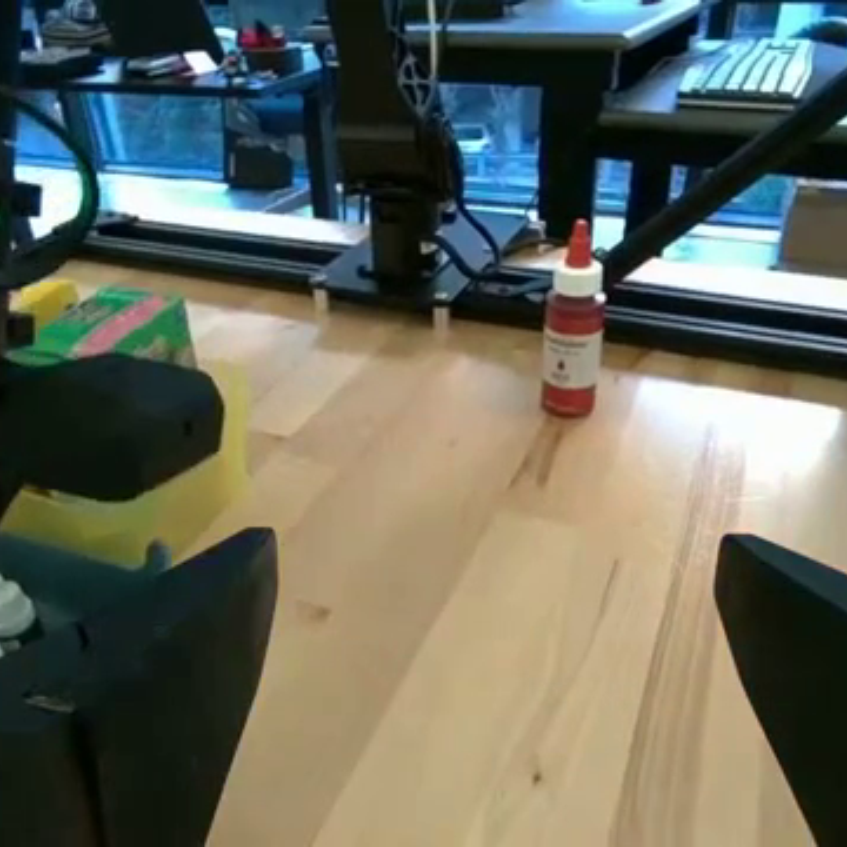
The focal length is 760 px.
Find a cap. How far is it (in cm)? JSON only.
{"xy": [5, 601], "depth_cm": 30.5}
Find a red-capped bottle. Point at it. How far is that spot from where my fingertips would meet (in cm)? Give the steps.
Where the fingertips would meet: at (494, 563), depth ≈ 11.0 cm
Red-capped bottle: at (575, 297), depth ≈ 44.2 cm
Ahead = object depth - fingertip depth = 44.2 - 11.0 = 33.2 cm
Right of the fingertips ≈ 7.8 cm
Down from the fingertips ≈ -9.6 cm
Straight-line distance = √(ahead² + right² + down²) = √(33.2² + 7.8² + (-9.6)²) = 35.4 cm
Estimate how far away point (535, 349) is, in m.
0.559
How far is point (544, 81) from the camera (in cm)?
91.4
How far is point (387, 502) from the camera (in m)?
0.416
